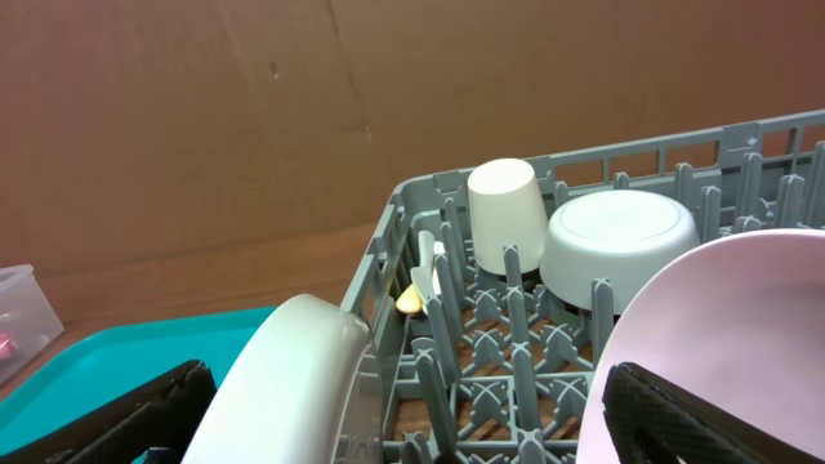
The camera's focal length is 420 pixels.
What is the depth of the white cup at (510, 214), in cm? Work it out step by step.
Physical size ≈ 6.3 cm
Opposite edges: (471, 219), (545, 211)
Size in pixels = √((545 − 471)² + (219 − 211)²) = 74 px
Distance = focal length × physical size ÷ size in pixels = 420 × 6.3 ÷ 74 = 35.8 cm
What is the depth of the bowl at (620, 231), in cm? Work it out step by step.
Physical size ≈ 10.9 cm
Opposite edges: (553, 293), (661, 196)
Size in pixels = √((661 − 553)² + (293 − 196)²) = 145 px
Distance = focal length × physical size ÷ size in pixels = 420 × 10.9 ÷ 145 = 31.6 cm
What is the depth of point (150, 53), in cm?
57.7
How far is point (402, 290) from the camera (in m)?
0.384
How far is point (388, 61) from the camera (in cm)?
55.1
